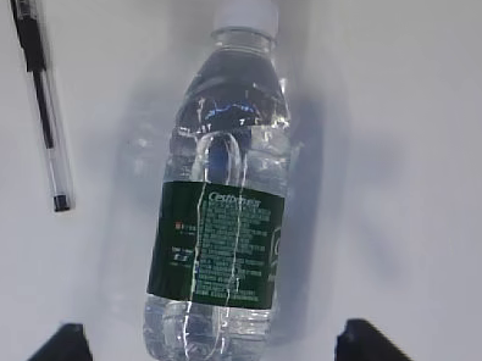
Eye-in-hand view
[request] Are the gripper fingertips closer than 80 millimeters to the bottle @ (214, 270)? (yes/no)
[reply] no
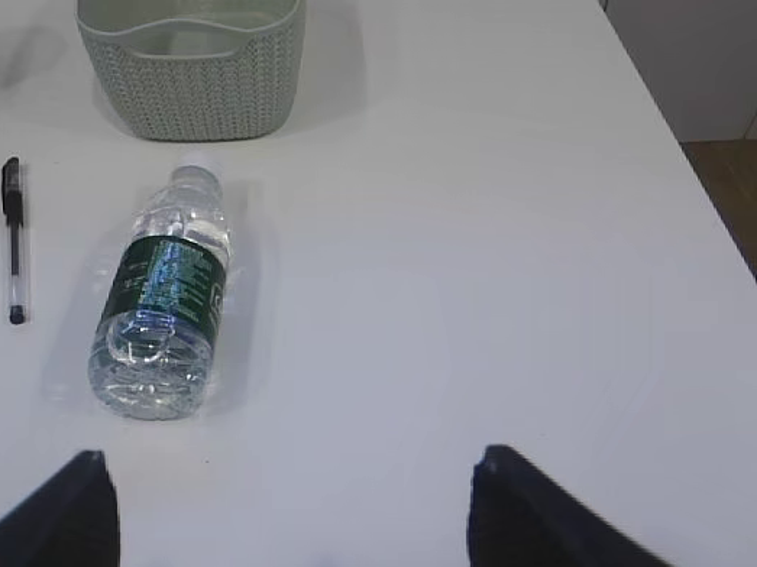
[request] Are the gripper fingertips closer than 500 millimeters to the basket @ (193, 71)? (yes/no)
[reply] yes
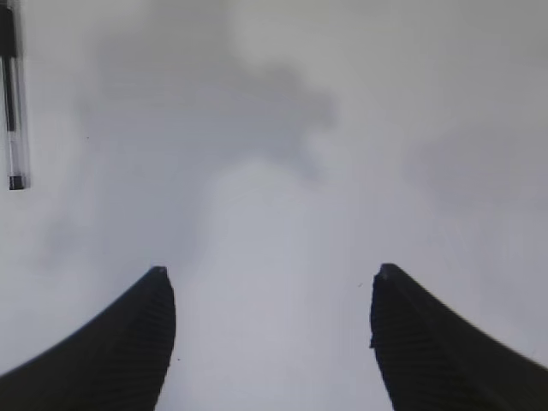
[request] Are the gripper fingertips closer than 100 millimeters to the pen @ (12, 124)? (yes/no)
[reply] no
